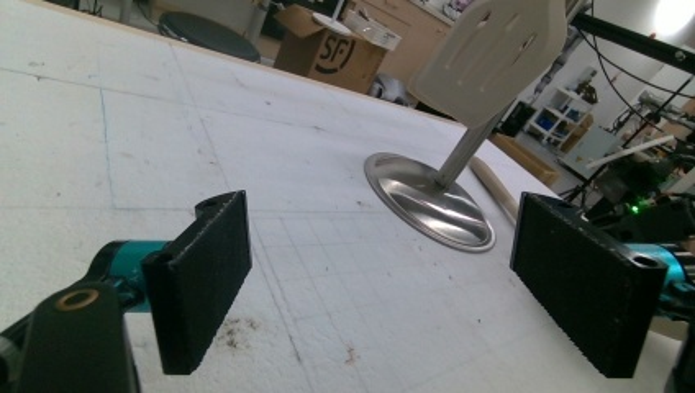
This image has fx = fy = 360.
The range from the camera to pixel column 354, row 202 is 28 centimetres.
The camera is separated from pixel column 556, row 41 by 23 centimetres.
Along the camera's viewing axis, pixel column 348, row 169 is 33 centimetres out.
